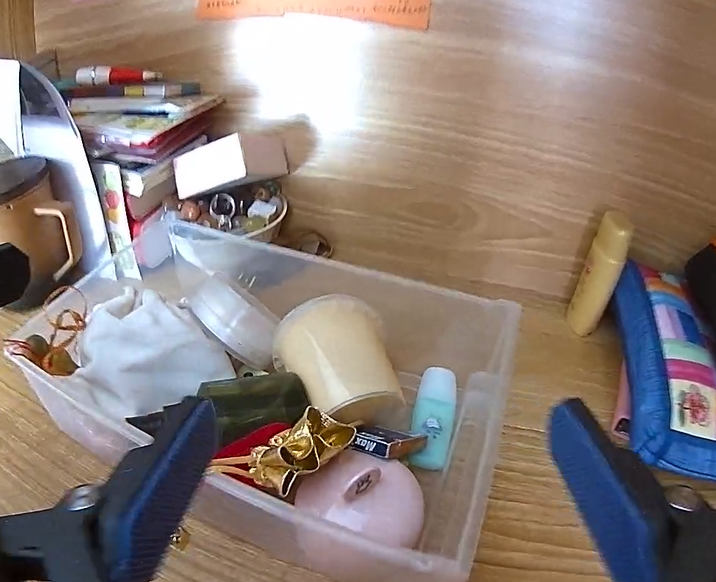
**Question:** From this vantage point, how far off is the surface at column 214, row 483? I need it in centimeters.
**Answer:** 15.7 cm

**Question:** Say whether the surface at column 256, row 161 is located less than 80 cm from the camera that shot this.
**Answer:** Yes

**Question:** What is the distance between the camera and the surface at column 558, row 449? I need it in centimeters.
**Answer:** 9.8 cm

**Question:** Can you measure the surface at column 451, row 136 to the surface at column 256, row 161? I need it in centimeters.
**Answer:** 15.7 cm

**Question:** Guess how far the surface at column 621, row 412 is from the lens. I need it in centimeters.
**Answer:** 26.4 cm

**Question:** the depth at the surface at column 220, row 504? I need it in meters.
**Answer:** 0.174 m

